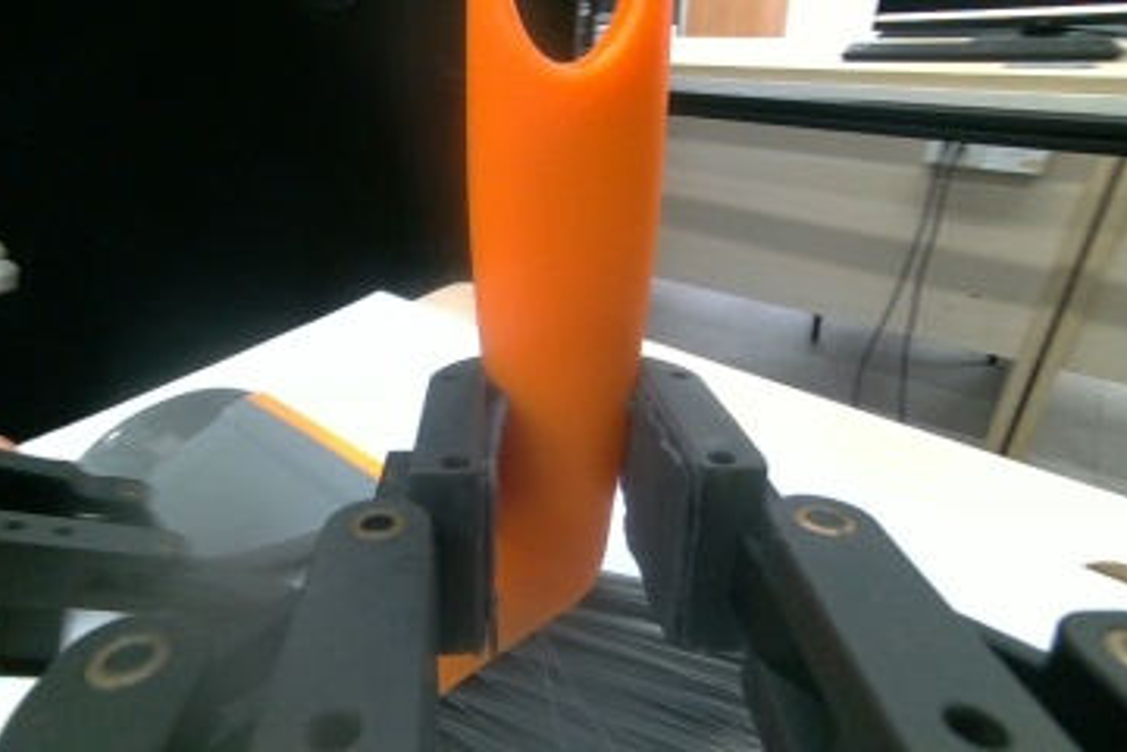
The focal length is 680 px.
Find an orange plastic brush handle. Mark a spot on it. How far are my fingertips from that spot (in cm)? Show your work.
Where the fingertips would meet: pixel (549, 426), depth ≈ 11.2 cm
Orange plastic brush handle: pixel (565, 117), depth ≈ 7.5 cm
Ahead = object depth - fingertip depth = 7.5 - 11.2 = -3.7 cm
Right of the fingertips ≈ -0.1 cm
Down from the fingertips ≈ -3.7 cm
Distance = √(ahead² + right² + down²) = √((-3.7)² + (-0.1)² + (-3.7)²) = 5.2 cm
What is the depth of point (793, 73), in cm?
115.5
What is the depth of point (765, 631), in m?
0.069
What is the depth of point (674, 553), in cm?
7.9
